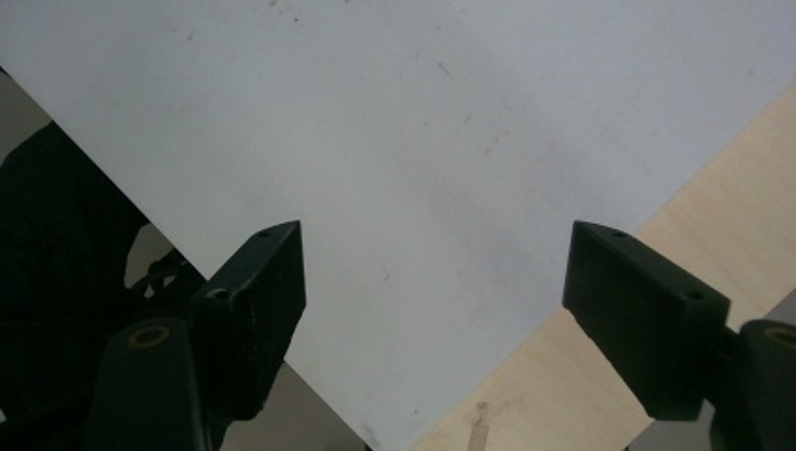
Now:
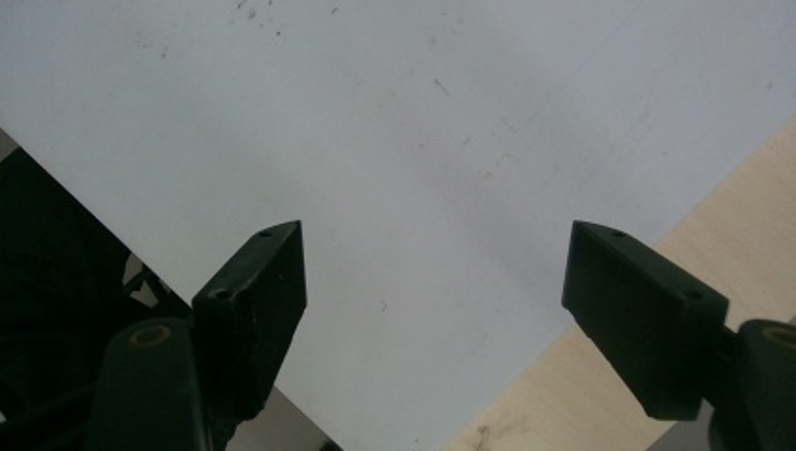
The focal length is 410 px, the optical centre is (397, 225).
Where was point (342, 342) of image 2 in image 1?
[345, 310]
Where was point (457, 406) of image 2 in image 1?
[456, 377]
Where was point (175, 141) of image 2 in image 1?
[196, 116]
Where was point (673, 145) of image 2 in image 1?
[661, 126]
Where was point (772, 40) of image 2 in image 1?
[750, 31]
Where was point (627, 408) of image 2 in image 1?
[625, 386]
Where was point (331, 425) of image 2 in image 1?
[332, 394]
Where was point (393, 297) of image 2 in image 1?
[395, 267]
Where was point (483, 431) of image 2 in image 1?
[482, 407]
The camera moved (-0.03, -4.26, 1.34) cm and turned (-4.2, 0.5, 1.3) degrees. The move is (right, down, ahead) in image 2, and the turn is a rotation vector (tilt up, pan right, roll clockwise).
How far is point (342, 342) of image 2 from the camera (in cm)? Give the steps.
In image 1: (345, 310)
Lens distortion: small
Without the rotation = (345, 310) rotated by (4.2, -0.5, -1.3) degrees = (344, 280)
Parallax in y = 280 - 342 = -62 px
Pixels from centre = 280 - 225 = 55 px
Depth = (focal length · move down - pixels from centre · move ahead) / parallax = (410 · (-4.26) - 55 · 1.34) / (-62) = (-1746.6 - 73.7) / (-62) = -1820.3 / (-62) = 29.4 cm
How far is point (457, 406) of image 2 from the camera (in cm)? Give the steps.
In image 1: (456, 377)
Lens distortion: small
Without the rotation = (456, 377) rotated by (4.2, -0.5, -1.3) degrees = (454, 342)
Parallax in y = 342 - 406 = -64 px
Pixels from centre = 342 - 225 = 117 px
Depth = (focal length · move down - pixels from centre · move ahead) / parallax = (410 · (-4.26) - 117 · 1.34) / (-64) = (-1746.6 - 156.78) / (-64) = -1903.38 / (-64) = 29.7 cm
